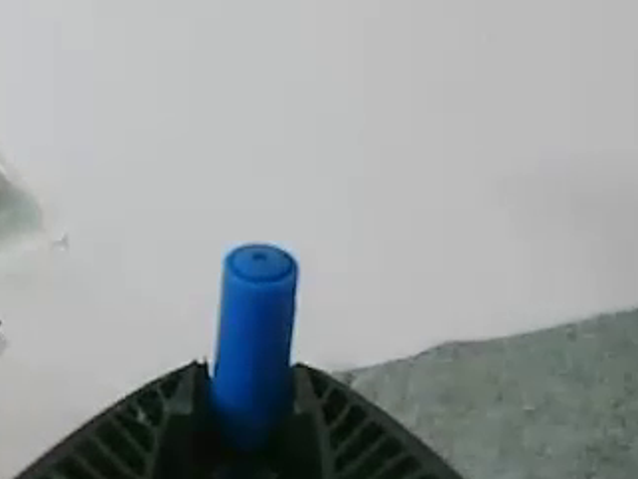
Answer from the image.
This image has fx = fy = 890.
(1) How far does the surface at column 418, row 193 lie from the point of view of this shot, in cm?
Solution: 51.2
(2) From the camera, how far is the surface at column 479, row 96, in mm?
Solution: 459
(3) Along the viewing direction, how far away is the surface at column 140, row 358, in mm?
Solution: 709
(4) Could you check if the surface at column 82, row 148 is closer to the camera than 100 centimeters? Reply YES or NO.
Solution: YES
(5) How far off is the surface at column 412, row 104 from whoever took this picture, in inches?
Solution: 18.7
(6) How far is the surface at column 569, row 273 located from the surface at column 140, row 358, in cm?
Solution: 35.2
